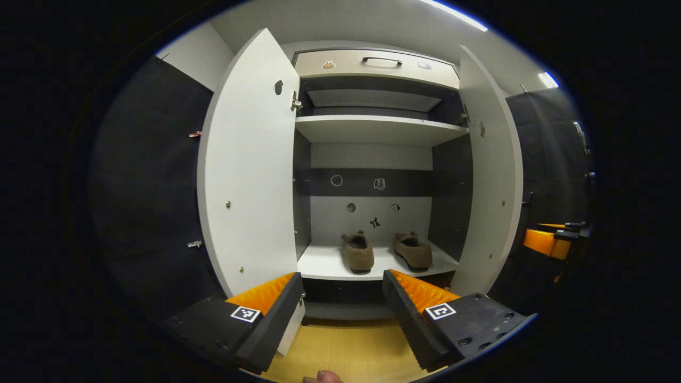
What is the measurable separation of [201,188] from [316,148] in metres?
0.551

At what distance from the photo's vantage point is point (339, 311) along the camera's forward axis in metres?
0.424

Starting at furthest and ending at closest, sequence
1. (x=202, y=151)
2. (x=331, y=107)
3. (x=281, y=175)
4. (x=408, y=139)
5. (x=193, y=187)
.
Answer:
(x=193, y=187) → (x=331, y=107) → (x=408, y=139) → (x=281, y=175) → (x=202, y=151)

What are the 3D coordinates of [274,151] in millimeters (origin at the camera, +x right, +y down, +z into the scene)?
(-119, -84, 283)

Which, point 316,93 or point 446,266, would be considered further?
point 316,93

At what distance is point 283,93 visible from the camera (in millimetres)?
284

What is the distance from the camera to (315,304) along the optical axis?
1.506 feet

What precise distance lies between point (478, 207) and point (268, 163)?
475 millimetres

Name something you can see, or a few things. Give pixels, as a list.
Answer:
- cabinet (372, 64)

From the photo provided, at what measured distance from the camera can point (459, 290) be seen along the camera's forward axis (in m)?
0.302

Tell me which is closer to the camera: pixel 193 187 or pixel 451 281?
pixel 451 281

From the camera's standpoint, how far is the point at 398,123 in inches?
15.47

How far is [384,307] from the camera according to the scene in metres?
0.434

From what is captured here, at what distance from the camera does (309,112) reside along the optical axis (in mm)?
551

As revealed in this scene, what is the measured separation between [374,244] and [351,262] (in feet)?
0.761

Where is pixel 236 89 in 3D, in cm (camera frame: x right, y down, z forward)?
(-13.0, -14.6, 14.4)

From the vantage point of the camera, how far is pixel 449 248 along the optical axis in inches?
17.68

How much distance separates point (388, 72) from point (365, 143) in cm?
33.5
